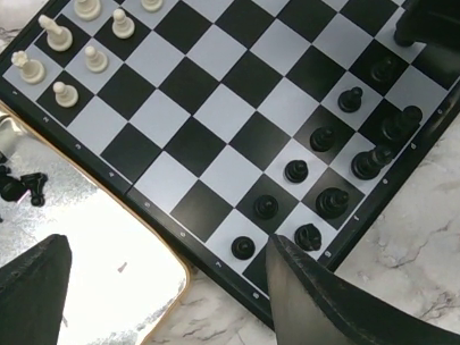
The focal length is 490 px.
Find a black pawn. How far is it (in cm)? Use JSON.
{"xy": [371, 160], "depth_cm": 32.1}
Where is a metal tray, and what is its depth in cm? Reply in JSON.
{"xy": [131, 276], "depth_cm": 34.5}
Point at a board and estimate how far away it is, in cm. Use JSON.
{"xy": [191, 120], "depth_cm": 34.7}
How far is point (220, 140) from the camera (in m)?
0.343
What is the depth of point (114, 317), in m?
0.341
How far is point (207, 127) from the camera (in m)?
0.345
